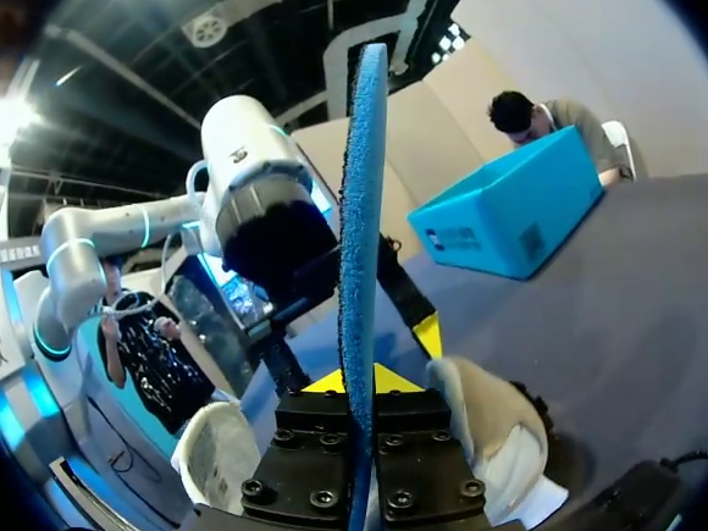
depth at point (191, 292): 84.6 inches.
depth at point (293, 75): 149.7 inches.
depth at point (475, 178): 25.5 inches.
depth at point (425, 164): 84.9 inches.
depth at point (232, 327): 86.4 inches.
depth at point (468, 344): 10.9 inches.
